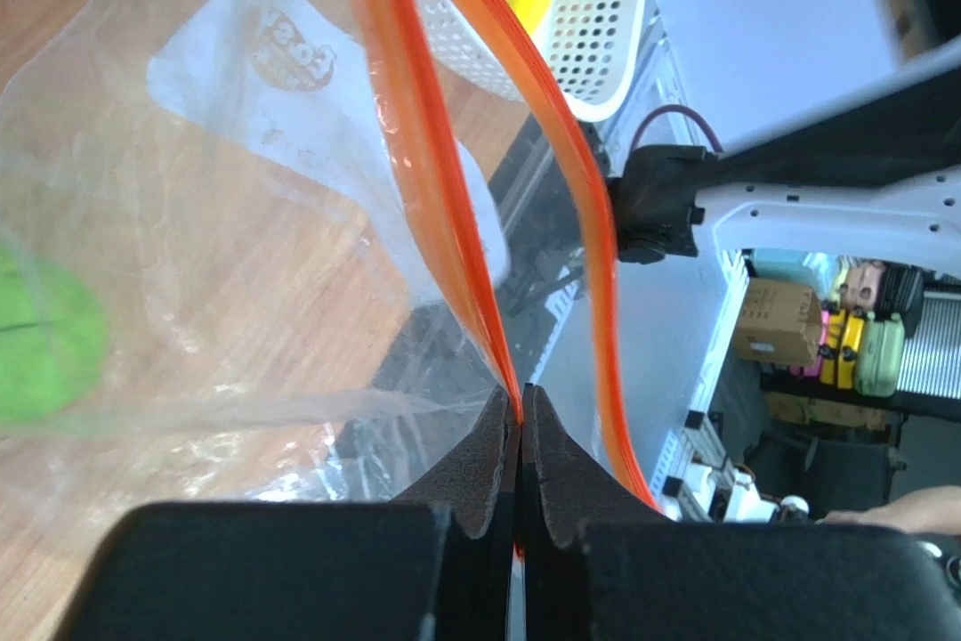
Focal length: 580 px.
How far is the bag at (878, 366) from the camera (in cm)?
369.8
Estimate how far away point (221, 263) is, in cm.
30.8
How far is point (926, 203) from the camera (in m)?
0.37
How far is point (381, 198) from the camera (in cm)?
35.8
